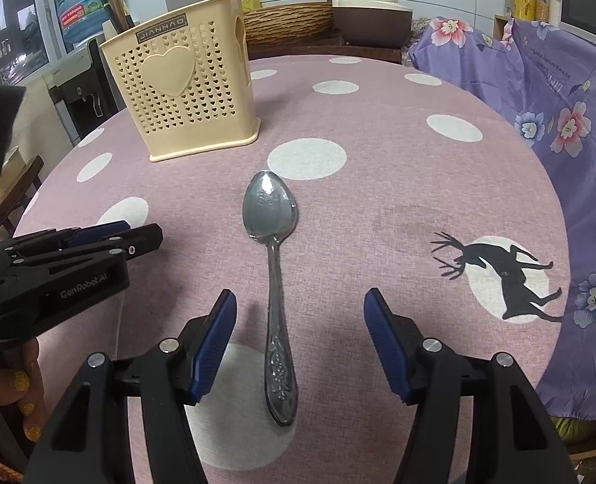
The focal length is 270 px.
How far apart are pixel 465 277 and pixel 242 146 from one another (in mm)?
235

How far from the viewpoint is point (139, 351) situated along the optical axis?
0.130 metres

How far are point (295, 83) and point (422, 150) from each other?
0.862ft

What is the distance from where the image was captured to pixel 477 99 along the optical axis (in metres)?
0.312

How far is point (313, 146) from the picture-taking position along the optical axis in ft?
0.797

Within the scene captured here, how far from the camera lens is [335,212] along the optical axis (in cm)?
18.5

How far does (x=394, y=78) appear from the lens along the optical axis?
0.375m

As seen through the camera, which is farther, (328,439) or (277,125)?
(277,125)

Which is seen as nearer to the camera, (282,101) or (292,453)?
(292,453)

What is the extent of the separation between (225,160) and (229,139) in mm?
29

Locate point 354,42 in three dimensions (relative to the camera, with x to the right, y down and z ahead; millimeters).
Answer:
(165, -573, 594)

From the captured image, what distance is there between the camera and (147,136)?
9.57 inches

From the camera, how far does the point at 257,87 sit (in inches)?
15.20

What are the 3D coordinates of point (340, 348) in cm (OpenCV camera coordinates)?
(2.1, 5.4, 12.5)

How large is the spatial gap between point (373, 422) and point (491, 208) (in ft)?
0.581

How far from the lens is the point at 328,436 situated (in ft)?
0.319

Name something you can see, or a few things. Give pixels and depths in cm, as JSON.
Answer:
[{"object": "beige utensil holder", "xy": [183, 99], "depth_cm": 21.3}, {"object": "metal spoon", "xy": [276, 288], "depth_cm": 15.0}]

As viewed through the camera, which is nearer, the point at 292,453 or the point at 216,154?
the point at 292,453
